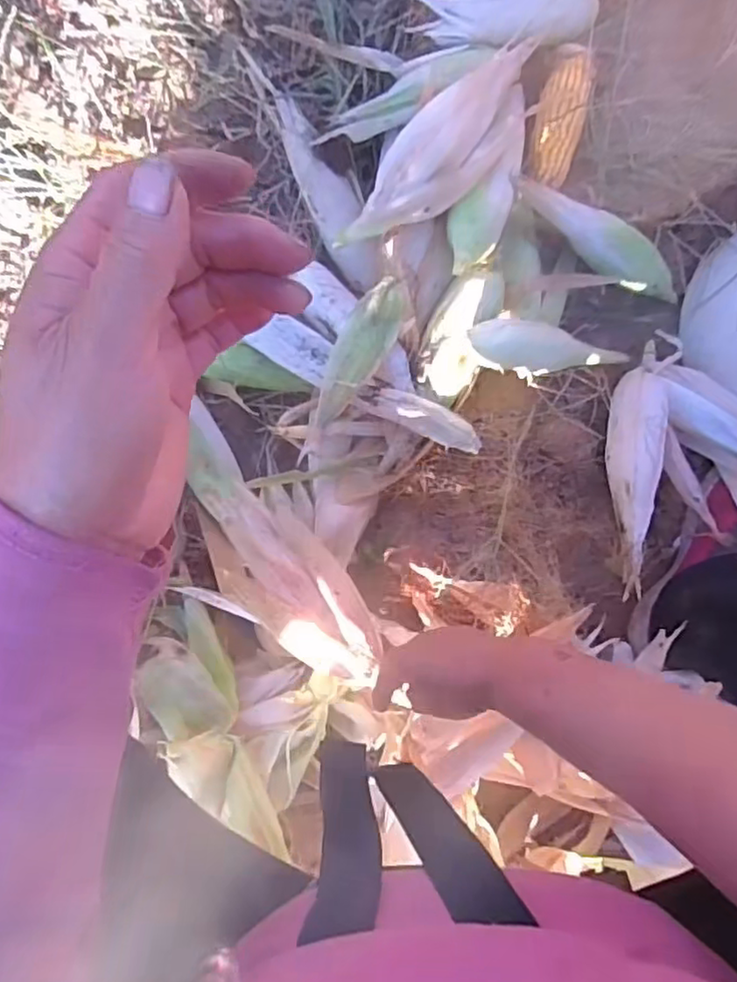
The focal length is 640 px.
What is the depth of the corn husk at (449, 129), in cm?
64.4
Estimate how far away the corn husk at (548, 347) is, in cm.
68.5
